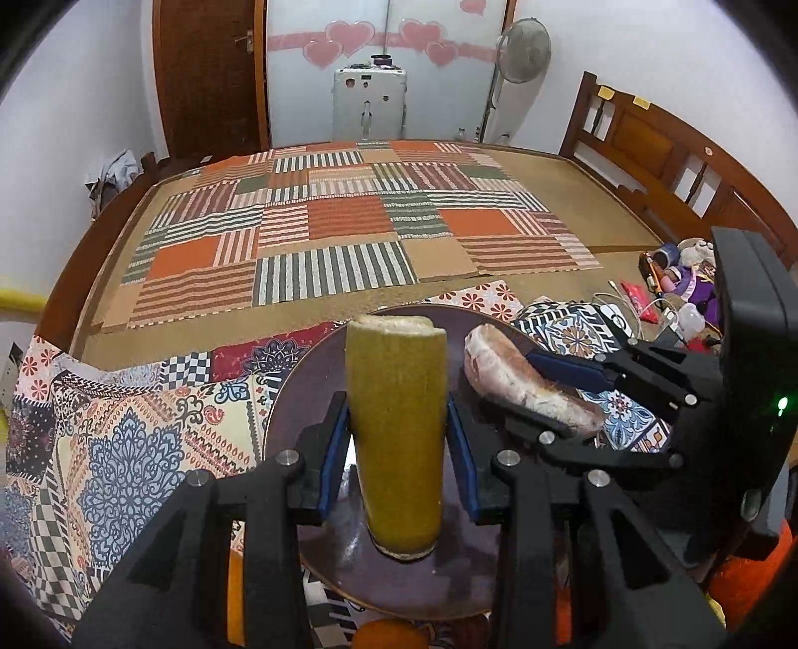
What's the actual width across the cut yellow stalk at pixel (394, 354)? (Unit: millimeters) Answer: 33 millimetres.
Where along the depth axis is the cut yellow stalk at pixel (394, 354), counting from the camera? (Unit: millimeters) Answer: 99 millimetres.
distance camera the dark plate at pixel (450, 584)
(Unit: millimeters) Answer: 111 millimetres.
